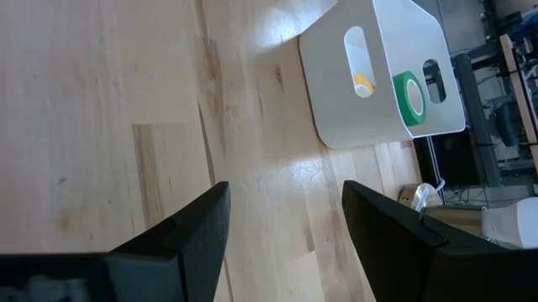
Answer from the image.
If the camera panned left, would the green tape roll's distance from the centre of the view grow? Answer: yes
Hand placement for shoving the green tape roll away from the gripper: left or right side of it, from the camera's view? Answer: left
